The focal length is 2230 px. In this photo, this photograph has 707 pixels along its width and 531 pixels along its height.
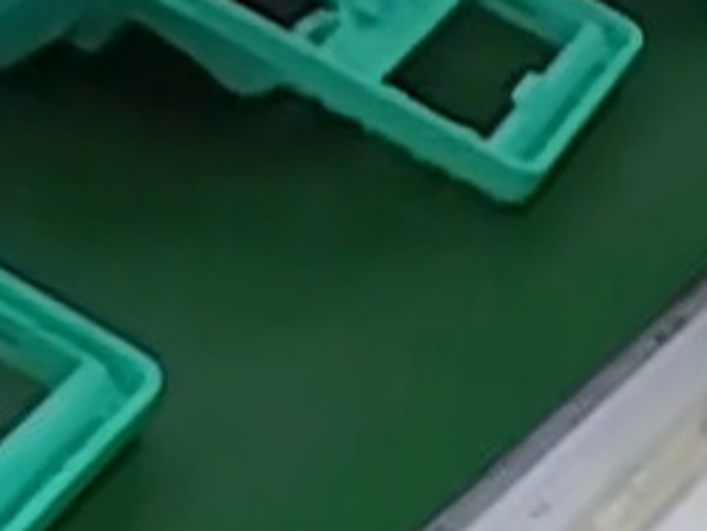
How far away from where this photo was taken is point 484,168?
444mm

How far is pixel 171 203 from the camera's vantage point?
0.454 metres

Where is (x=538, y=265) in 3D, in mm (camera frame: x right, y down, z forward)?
(37, 0, 443)

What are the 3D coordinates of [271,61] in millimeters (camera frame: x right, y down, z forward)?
(-16, -41, 453)

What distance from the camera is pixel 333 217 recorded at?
448 mm

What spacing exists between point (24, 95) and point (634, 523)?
0.610 feet

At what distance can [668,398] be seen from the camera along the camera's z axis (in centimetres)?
38.5

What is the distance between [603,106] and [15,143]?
0.420 ft

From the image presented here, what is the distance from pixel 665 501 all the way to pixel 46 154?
16.8 centimetres

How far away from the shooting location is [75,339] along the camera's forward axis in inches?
14.80

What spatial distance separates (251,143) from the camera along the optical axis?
46.1 cm

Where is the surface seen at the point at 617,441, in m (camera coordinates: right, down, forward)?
(0.044, 0.029, 0.371)

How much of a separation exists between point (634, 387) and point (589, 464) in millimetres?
28

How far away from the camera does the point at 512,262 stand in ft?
1.450

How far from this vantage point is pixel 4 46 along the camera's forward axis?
48.6cm

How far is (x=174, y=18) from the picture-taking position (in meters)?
0.459
